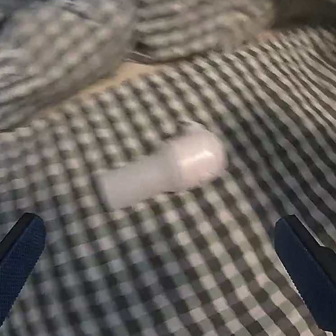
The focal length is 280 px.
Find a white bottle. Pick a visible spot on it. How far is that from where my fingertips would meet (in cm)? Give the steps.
Where the fingertips would meet: at (158, 209), depth ≈ 13.1 cm
White bottle: at (163, 167), depth ≈ 20.7 cm
Forward = object depth − fingertip depth = 20.7 − 13.1 = 7.6 cm
Right of the fingertips ≈ 0.3 cm
Down from the fingertips ≈ -1.2 cm
Total distance = √(forward² + right² + down²) = √(7.6² + 0.3² + (-1.2)²) = 7.7 cm
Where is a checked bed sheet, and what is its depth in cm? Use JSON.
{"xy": [170, 302], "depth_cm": 17.0}
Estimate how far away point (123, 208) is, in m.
0.22
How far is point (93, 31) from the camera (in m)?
0.26
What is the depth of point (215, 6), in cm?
29.2
